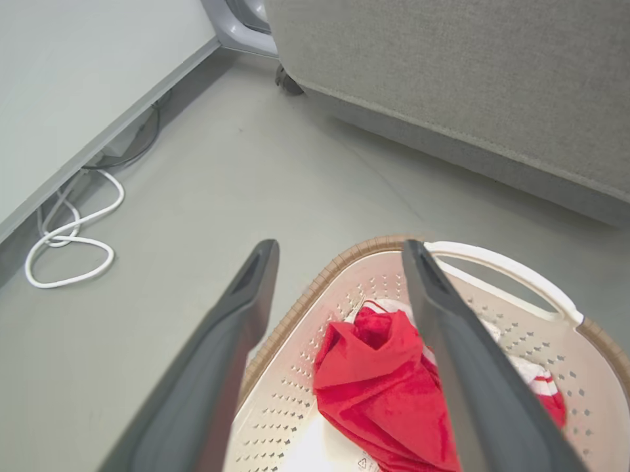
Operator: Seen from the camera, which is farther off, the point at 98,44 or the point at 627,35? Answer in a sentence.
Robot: Of the two, the point at 98,44 and the point at 627,35, the farther is the point at 98,44.
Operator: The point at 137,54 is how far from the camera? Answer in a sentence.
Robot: The point at 137,54 has a depth from the camera of 51.3 centimetres.
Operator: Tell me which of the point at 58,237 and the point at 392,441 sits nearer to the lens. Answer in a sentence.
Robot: Between the point at 58,237 and the point at 392,441, the one that comes first in depth is the point at 392,441.
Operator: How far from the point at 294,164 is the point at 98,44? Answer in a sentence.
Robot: From the point at 98,44 to the point at 294,164 it is 32.1 centimetres.
